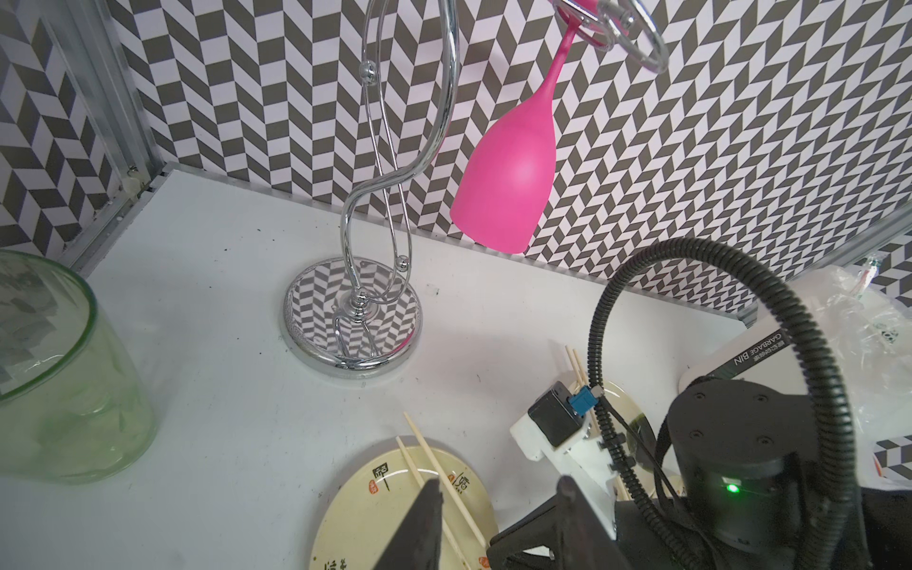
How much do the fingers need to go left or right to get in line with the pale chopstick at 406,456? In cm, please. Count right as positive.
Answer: -7.4
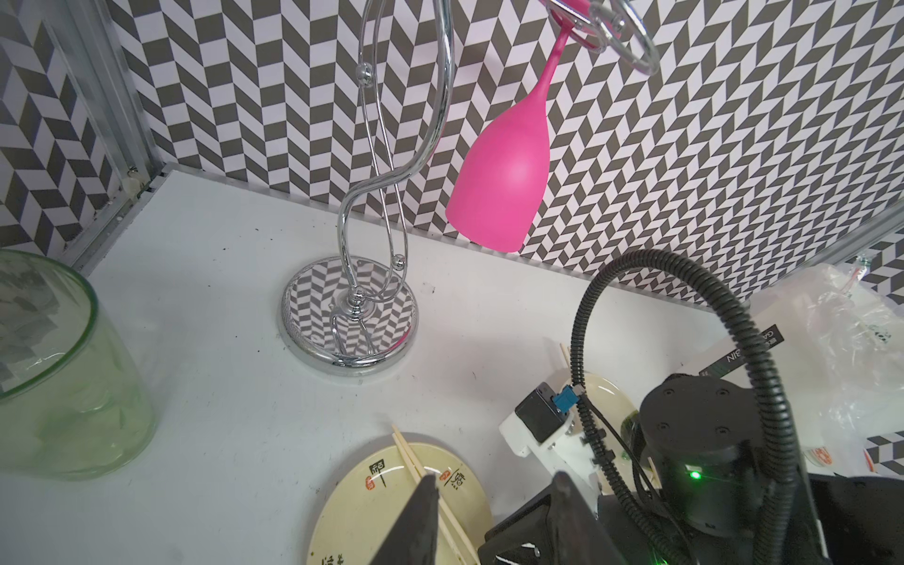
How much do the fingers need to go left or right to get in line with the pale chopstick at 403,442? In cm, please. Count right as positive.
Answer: -7.7
